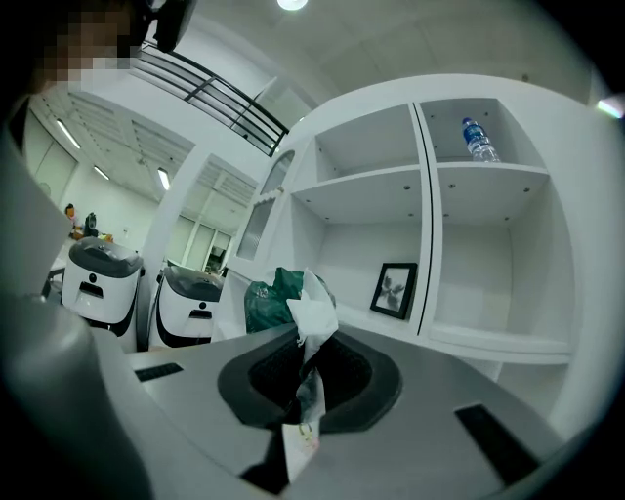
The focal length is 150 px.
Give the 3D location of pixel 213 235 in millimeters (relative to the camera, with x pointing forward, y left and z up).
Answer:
(5474, 4213, 555)

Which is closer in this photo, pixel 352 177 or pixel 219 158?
pixel 352 177

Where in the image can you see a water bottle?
(478, 139)

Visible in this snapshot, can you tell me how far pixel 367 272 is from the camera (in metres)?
0.478

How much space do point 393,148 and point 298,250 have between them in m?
0.555

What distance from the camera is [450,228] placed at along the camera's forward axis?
13.91 inches

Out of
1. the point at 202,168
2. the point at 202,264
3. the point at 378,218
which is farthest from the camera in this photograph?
the point at 202,264

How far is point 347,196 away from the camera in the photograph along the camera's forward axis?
0.415 metres

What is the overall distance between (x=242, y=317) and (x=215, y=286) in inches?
19.50

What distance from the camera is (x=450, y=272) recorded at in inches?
12.93

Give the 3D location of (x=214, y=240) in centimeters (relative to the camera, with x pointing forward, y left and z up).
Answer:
(550.0, 417.6, 35.1)

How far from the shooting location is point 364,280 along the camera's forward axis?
0.476 meters

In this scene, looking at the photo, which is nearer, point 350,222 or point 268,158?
point 350,222

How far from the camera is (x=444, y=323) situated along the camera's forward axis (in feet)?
0.973

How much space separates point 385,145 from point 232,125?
2322 mm

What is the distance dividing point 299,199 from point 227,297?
51.8cm

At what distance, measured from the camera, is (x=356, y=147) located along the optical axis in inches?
21.37

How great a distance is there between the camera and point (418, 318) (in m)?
0.178
